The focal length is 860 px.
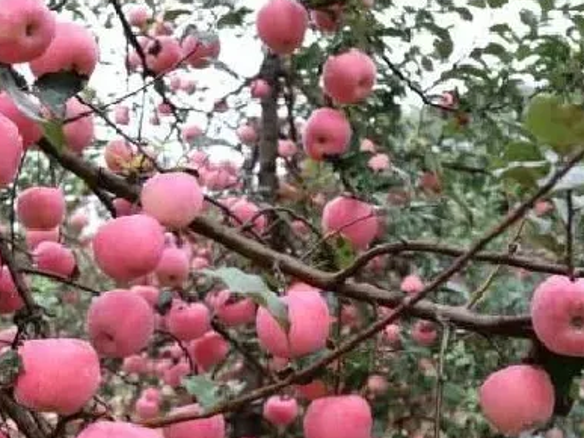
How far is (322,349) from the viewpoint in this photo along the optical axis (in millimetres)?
1263

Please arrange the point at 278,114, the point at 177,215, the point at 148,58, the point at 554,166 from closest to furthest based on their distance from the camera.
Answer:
1. the point at 554,166
2. the point at 177,215
3. the point at 148,58
4. the point at 278,114

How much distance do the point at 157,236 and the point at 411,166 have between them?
146 cm

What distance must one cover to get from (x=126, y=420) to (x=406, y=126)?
2.63 metres

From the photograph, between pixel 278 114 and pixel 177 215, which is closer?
pixel 177 215

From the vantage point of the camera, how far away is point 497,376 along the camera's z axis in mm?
1107

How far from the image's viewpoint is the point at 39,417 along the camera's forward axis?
1.11 meters

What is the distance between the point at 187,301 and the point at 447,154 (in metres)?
1.51

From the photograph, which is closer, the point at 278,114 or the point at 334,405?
the point at 334,405

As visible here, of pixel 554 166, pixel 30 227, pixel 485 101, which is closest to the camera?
pixel 554 166

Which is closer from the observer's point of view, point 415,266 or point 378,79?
point 378,79

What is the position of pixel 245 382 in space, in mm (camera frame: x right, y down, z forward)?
(-148, 519, 2722)

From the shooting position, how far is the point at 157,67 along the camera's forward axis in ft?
6.50

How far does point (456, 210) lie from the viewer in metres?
3.68

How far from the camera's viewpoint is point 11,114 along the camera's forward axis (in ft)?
3.71

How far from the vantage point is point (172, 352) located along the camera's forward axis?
3048 mm

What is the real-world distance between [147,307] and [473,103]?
138cm

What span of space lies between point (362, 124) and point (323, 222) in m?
0.49

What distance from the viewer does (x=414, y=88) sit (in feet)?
6.57

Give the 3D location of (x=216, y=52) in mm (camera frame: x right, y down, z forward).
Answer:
(-176, -387, 2008)

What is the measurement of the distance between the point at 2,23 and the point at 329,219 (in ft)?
2.64

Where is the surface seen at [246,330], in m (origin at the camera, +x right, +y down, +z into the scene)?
(-0.15, 0.36, 2.81)

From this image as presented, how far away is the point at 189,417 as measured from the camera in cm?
89
